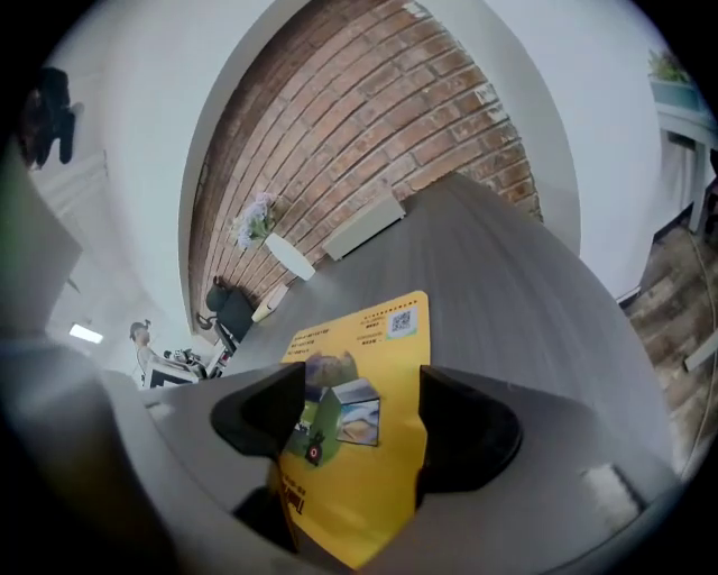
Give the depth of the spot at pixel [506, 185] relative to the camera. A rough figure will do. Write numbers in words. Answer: Fourteen inches
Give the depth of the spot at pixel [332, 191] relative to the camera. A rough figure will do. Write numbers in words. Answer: Twenty inches
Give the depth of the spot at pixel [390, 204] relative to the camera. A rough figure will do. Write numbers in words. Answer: Fifteen inches
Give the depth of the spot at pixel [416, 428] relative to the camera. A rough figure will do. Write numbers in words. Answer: Four inches
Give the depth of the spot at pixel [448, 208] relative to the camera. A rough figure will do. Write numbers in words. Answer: Eleven inches
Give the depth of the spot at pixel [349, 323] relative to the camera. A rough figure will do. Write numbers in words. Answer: Nine inches
